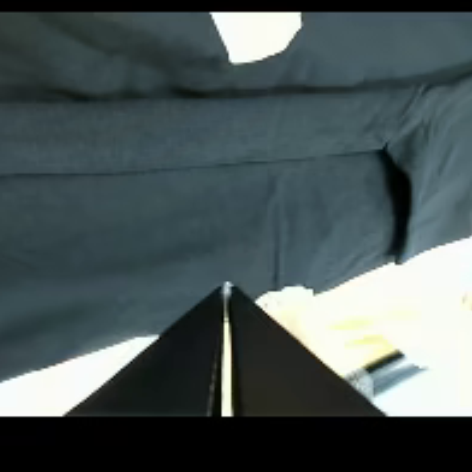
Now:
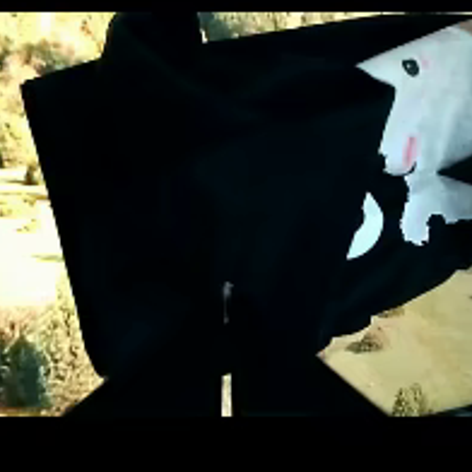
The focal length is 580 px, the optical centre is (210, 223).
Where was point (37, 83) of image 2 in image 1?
out of view
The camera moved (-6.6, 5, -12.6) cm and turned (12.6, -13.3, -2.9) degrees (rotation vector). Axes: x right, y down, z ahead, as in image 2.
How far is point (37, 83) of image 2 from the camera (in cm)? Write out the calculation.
In image 1: out of view, so can't triangulate
Estimated depth ≈ 29.0 cm
